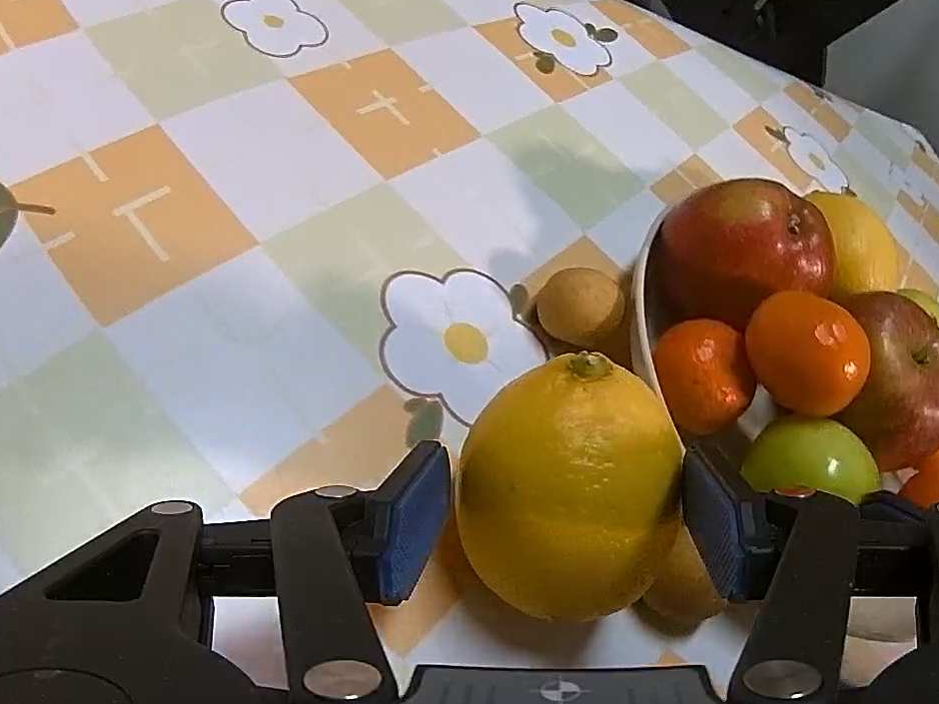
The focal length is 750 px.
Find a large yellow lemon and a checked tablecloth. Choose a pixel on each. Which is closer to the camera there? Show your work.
Large yellow lemon: at (568, 488), depth ≈ 13.9 cm
Checked tablecloth: at (179, 129), depth ≈ 20.7 cm
Compare the depths: 13.9 < 20.7
Closer: large yellow lemon
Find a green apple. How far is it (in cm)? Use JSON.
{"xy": [813, 463], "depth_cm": 20.5}
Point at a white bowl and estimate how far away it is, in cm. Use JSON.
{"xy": [645, 309], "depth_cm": 24.5}
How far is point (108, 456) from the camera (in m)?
0.145
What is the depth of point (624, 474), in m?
0.141
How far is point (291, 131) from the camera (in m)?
0.232
